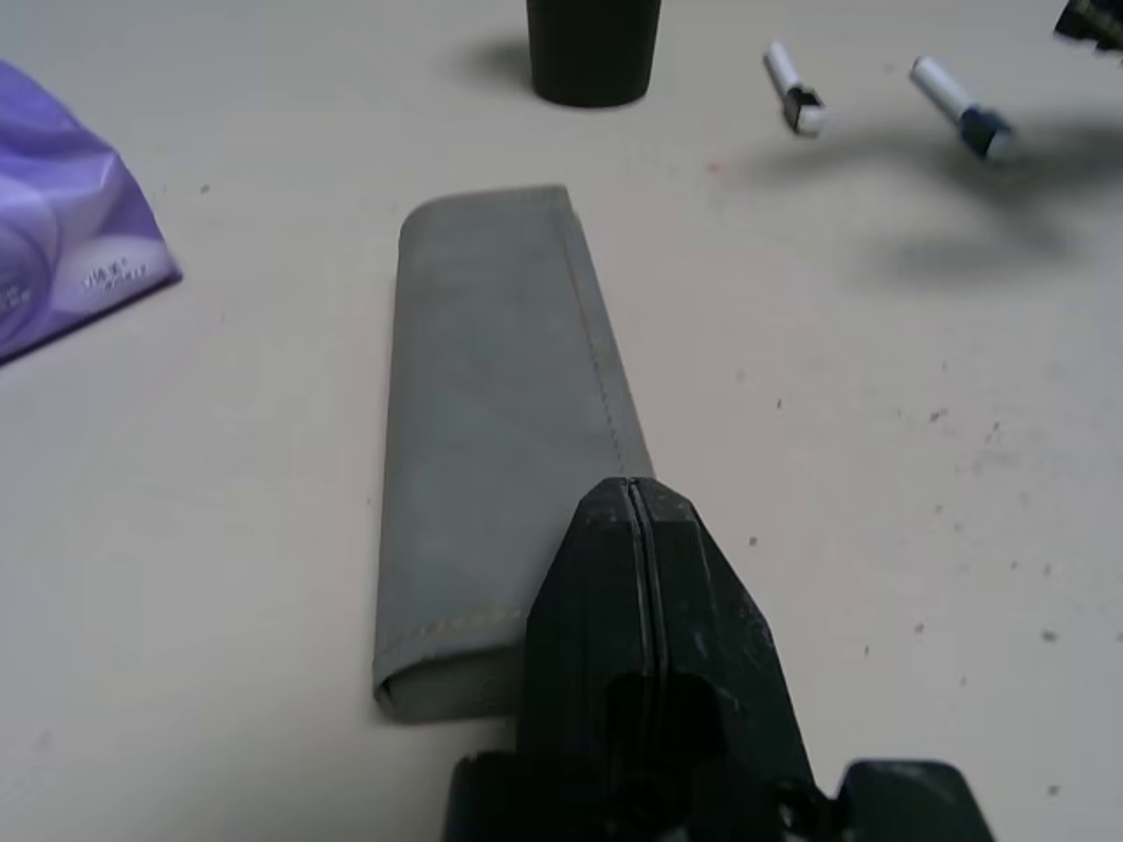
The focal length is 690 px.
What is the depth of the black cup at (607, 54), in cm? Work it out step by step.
Real size ≈ 6.0 cm
Edges: (530, 54), (653, 54)
Size in pixels = 653 - 530 = 123 px
Distance = focal length * real size / size in pixels = 690 * 6.0 / 123 = 33.7 cm
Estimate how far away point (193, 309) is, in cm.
22.5
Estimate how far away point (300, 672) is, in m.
0.139
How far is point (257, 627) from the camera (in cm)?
14.6
